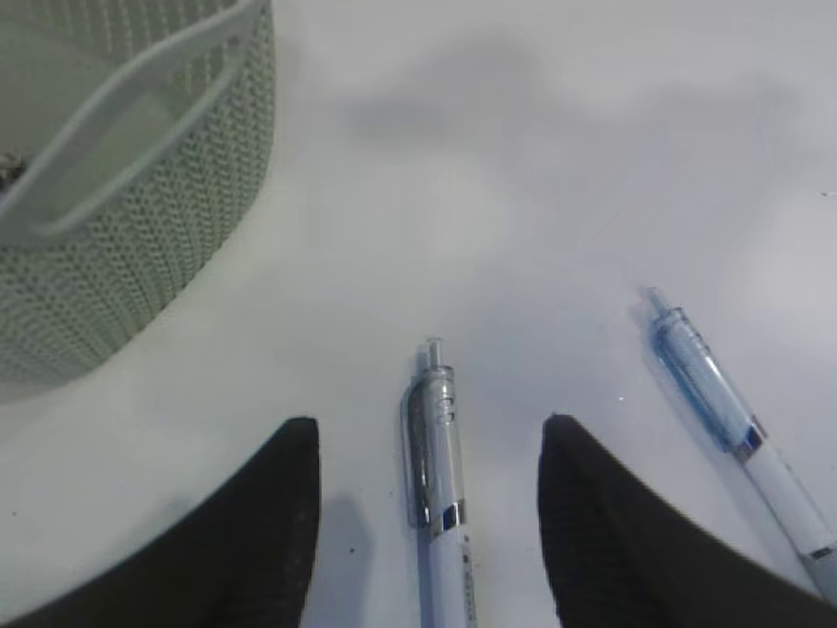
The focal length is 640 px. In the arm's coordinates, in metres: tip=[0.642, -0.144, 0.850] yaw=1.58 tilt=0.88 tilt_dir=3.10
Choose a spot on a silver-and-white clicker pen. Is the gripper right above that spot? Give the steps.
Silver-and-white clicker pen: pixel (437, 496)
Going straight down, the gripper lands at: (409, 531)
Gap right in the picture ≈ 0.008 m
Gap up in the picture ≈ 0.009 m
Picture right, in the arm's axes = (cos(yaw), sin(yaw)) = (cos(1.58), sin(1.58)) = (-0.009, 1.000)
Picture up, in the arm's axes = (-sin(yaw), cos(yaw)) = (-1.000, -0.009)
Move = gap right × picture right + gap up × picture up = 0.008 × (-0.009, 1.000) + 0.009 × (-1.000, -0.009) = (-0.009, 0.008) m
New position = tip + move = (0.642, -0.144) + (-0.009, 0.008) = (0.633, -0.136) m
Distance to move = √((-0.009)² + 0.008²) = 0.012 m
Lined up (within 0.02 m)? 0.012 < 0.02, so yes
